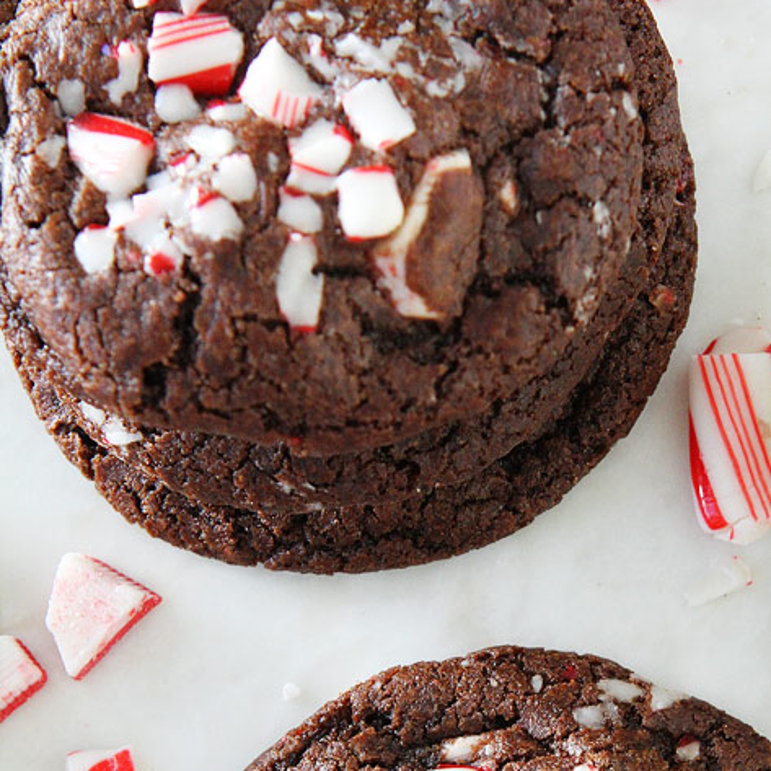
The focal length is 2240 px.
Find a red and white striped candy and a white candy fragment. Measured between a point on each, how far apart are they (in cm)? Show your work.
Red and white striped candy: at (734, 439), depth ≈ 24.3 cm
White candy fragment: at (92, 610), depth ≈ 24.5 cm
Offset across the image ≈ 7.3 cm
Depth offset = 24.5 − 24.3 = 0.2 cm
Straight-line distance = √(offset across the image² + depth offset²) = √(7.3² + 0.2²) = 7.3 cm
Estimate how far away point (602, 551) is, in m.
0.25
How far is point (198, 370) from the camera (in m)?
0.20
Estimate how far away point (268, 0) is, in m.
0.20
